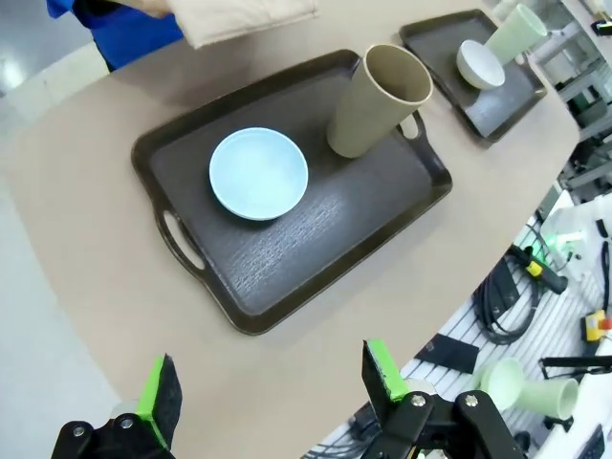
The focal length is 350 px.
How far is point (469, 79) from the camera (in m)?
0.57
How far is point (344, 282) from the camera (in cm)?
44.9
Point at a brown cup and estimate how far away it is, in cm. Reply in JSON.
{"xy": [378, 99], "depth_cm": 34.2}
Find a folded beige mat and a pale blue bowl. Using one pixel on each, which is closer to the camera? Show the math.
Folded beige mat: pixel (245, 18), depth ≈ 32.7 cm
Pale blue bowl: pixel (258, 173), depth ≈ 41.8 cm
Depths: 32.7 < 41.8
Answer: folded beige mat
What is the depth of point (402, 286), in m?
0.47
